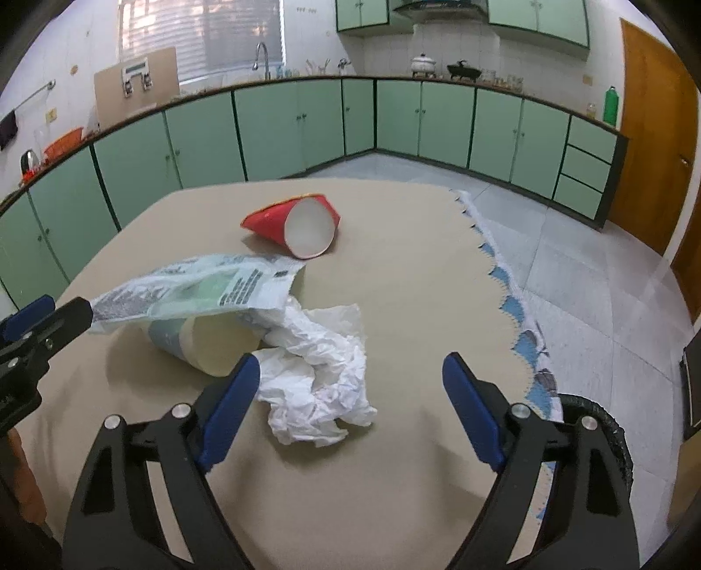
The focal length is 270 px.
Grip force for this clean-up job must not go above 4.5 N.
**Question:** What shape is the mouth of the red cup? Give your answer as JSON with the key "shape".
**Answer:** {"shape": "round"}

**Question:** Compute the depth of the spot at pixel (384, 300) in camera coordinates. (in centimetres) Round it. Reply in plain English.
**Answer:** I'd estimate 19 cm.

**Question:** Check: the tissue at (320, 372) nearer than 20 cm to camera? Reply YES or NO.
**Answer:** YES

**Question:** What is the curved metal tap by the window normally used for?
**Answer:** Running water into the sink

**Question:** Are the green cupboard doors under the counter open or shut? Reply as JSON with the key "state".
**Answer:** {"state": "shut"}

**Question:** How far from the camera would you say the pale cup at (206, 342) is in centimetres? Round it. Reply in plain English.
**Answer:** Roughly 13 cm.

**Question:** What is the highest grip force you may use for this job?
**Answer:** The highest grip force I may use is 4.5 N.

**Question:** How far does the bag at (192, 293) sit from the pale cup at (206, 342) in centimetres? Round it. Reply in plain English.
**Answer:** roughly 3 cm

